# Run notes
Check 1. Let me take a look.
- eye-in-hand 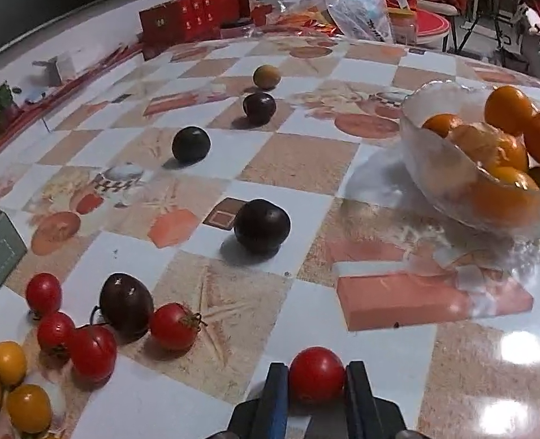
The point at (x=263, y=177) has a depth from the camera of 0.22 m.
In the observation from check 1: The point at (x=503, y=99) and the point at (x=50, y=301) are 0.28 m apart.
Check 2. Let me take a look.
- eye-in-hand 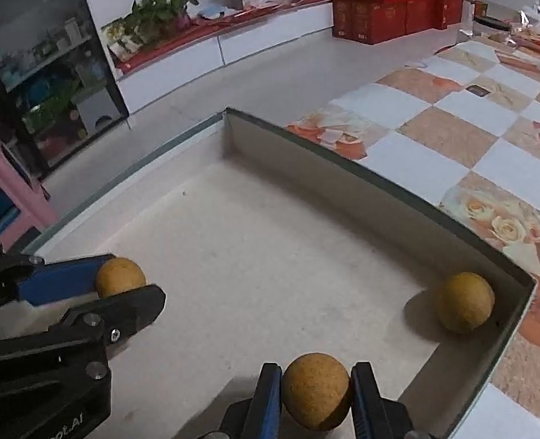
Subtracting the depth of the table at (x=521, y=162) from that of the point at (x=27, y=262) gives -0.08 m.
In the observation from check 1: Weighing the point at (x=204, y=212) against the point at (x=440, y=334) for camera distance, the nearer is the point at (x=440, y=334).
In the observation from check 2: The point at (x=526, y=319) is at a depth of 0.13 m.
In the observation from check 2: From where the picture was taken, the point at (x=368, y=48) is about 1.84 m away.
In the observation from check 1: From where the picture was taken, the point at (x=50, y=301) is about 0.15 m away.
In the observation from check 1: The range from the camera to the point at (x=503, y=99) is 0.17 m.
